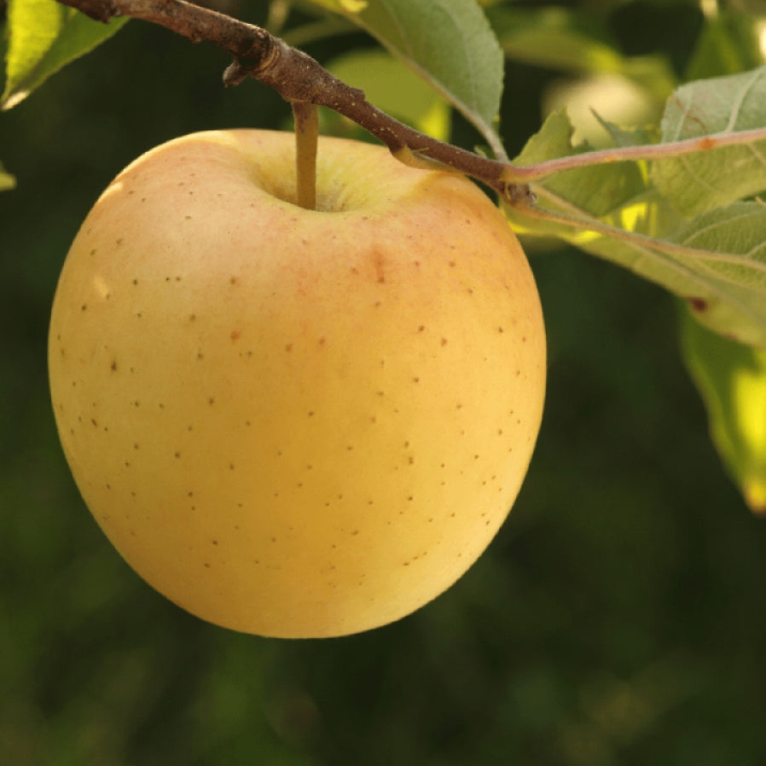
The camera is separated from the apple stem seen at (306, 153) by 22.1 centimetres.
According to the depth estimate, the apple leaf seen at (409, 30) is 24.9 centimetres from the camera.
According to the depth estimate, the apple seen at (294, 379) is 20.3 centimetres from the camera.
